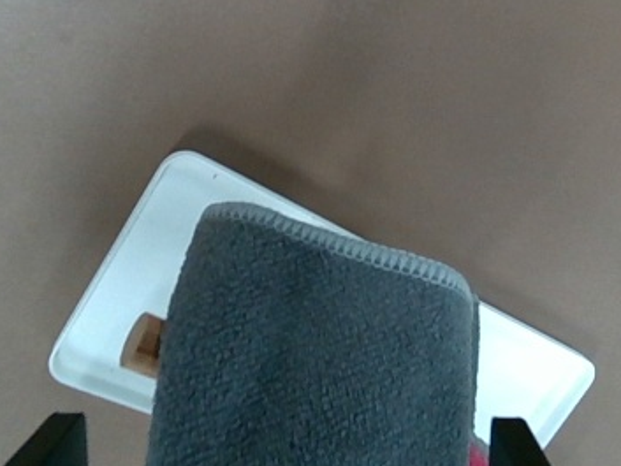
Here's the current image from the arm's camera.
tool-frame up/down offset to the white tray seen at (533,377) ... down 5.3 centimeters
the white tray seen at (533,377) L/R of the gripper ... right
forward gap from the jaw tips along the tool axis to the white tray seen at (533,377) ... 16.7 centimeters
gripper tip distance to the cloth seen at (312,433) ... 0.9 centimeters
